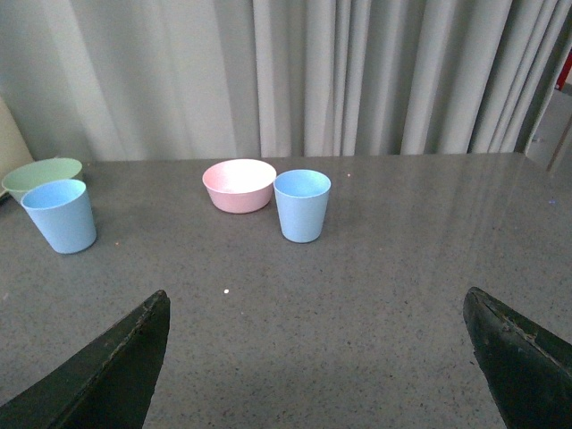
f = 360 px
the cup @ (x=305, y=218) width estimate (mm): 65
